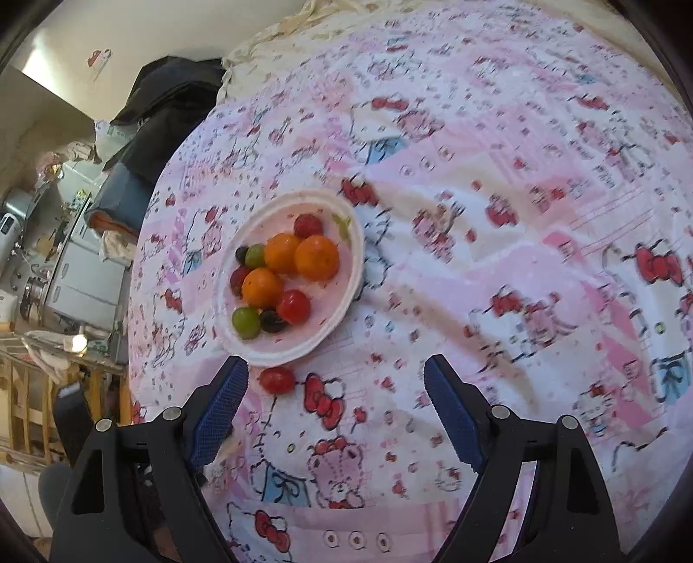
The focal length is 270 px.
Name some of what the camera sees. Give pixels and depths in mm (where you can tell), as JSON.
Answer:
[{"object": "pale wall", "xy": [129, 30]}, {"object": "white plate", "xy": [353, 242], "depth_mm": 243}]

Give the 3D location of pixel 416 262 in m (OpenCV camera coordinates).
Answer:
(0.067, -0.021, 0.216)

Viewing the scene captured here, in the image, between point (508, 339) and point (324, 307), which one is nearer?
point (508, 339)

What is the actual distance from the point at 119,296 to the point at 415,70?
2.884 m

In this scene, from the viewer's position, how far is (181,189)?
464mm

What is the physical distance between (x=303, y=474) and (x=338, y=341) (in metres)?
0.120

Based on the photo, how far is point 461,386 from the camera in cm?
8.4

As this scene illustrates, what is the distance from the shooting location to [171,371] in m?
0.302

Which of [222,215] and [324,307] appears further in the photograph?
[222,215]

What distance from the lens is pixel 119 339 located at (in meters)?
1.227

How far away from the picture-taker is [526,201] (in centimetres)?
17.0

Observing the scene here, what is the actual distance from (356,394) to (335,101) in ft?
1.364

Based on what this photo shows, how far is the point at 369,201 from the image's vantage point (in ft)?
0.840

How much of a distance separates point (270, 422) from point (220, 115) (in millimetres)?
773

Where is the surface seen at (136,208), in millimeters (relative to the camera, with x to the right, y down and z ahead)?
(-483, -192, 494)

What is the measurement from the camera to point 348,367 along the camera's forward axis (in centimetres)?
21.8

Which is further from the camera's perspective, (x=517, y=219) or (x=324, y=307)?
(x=324, y=307)

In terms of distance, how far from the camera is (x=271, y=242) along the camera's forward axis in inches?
10.71
